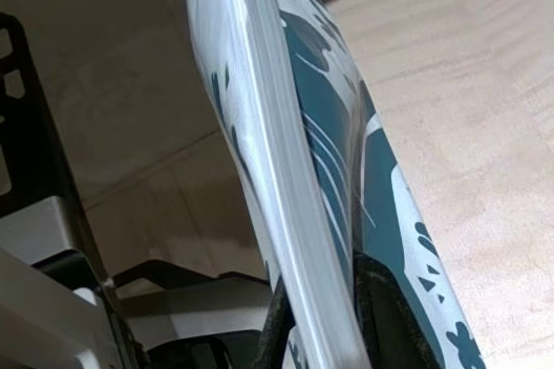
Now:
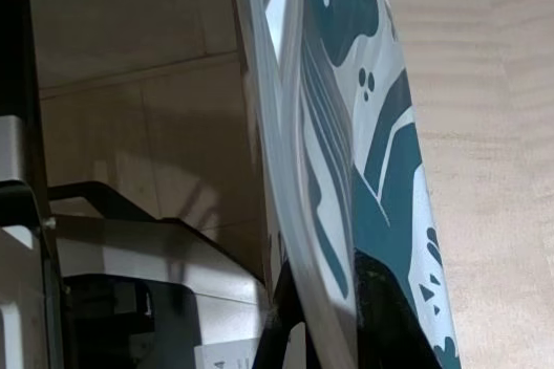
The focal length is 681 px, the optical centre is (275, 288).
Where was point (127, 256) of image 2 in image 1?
[195, 317]
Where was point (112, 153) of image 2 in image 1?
[163, 240]
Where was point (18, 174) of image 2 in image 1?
[69, 243]
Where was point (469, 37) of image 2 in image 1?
out of view
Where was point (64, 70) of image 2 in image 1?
[102, 178]
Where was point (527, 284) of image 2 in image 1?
[535, 172]
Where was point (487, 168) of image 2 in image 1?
[467, 83]
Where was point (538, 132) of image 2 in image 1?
[505, 38]
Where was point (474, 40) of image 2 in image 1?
out of view
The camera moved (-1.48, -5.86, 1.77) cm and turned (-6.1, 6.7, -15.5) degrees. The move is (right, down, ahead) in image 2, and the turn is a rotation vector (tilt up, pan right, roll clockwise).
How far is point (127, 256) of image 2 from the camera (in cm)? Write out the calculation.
Same point in image 1: (195, 317)
Lens distortion: small
Corrected for the turn = (195, 317) rotated by (6.1, -6.7, 15.5) degrees = (118, 211)
Parallax in y = 211 - 256 = -45 px
Pixels from centre = 211 - 288 = -77 px
Depth = (focal length * move down - pixels from centre * move ahead) / parallax = (681 * (-5.86) - (-77) * 1.77) / (-45) = (-3990.66 - (-136.29)) / (-45) = -3854.37 / (-45) = 85.7 cm
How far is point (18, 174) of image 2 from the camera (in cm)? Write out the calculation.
Same point in image 1: (69, 243)
Lens distortion: small
Corrected for the turn = (69, 243) rotated by (6.1, -6.7, 15.5) degrees = (6, 98)
Parallax in y = 98 - 174 = -76 px
Pixels from centre = 98 - 288 = -190 px
Depth = (focal length * move down - pixels from centre * move ahead) / parallax = (681 * (-5.86) - (-190) * 1.77) / (-76) = (-3990.66 - (-336.3)) / (-76) = -3654.36 / (-76) = 48.1 cm
